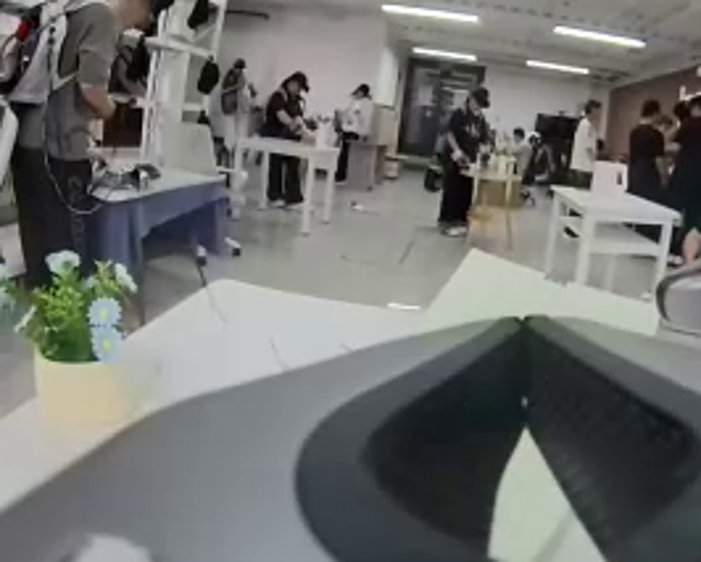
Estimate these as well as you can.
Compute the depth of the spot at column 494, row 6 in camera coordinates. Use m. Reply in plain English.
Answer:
The spot at column 494, row 6 lies at roughly 3.66 metres from the camera.
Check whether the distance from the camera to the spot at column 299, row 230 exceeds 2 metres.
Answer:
Yes.
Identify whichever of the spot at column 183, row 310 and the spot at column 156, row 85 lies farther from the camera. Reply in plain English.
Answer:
In this photo, of the spot at column 183, row 310 and the spot at column 156, row 85, the more distant one is the spot at column 156, row 85.
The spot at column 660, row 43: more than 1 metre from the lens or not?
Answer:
Yes.
